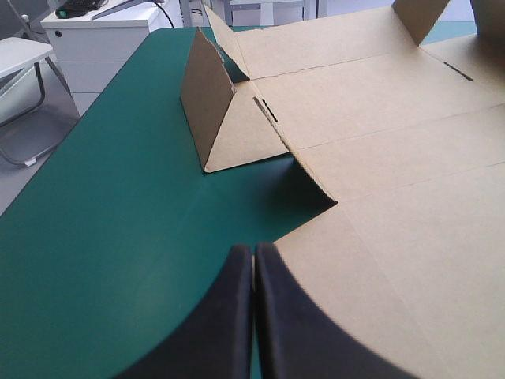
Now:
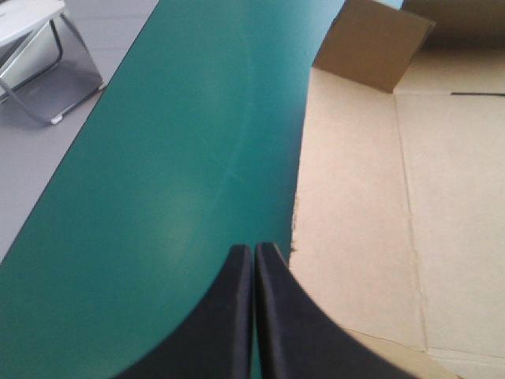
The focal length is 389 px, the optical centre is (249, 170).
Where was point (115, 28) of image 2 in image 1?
[100, 75]
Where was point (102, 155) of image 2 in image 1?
[75, 173]
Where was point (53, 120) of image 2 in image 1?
[26, 163]
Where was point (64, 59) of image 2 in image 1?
[45, 103]
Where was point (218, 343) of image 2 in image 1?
on the gripper
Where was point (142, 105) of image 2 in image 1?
[120, 128]
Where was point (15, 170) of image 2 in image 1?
out of view
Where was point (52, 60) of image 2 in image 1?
[32, 104]
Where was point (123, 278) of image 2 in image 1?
[85, 290]
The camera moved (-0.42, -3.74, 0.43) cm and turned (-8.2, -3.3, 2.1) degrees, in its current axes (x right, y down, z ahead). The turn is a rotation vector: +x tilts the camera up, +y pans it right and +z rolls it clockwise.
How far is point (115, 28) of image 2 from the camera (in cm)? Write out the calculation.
In image 1: (100, 75)
Lens distortion: small
Corrected for the turn = (100, 75) rotated by (8.2, 3.3, -2.1) degrees = (115, 22)
Shift in y = 22 − 28 = -6 px, too small to triangulate
Estimated depth ≈ 183.0 cm
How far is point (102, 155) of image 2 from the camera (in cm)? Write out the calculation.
In image 1: (75, 173)
Lens distortion: small
Corrected for the turn = (75, 173) rotated by (8.2, 3.3, -2.1) degrees = (99, 123)
Shift in y = 123 − 155 = -32 px
Pixels from centre = 123 − 170 = -47 px
Depth = (focal length × move down − pixels from centre × move ahead) / shift = (389 × (-3.74) − (-47) × 0.43) / (-32) = (-1454.86 − (-20.21)) / (-32) = -1434.65 / (-32) = 44.8 cm
